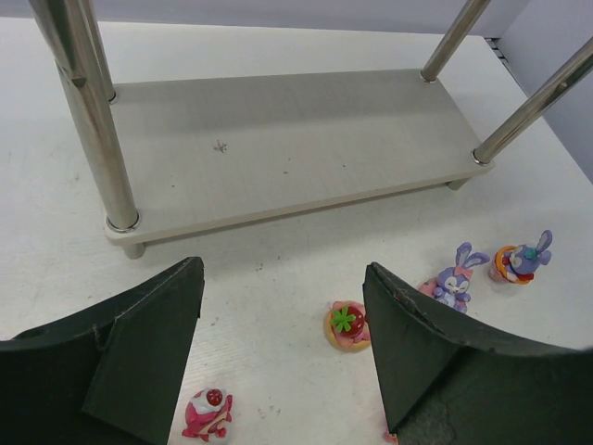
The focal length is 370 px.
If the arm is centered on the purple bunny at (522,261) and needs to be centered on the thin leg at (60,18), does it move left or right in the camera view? Left.
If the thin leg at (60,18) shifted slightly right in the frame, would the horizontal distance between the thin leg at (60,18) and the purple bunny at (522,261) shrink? Yes.
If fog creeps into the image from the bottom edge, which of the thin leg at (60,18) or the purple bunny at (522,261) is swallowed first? The purple bunny.
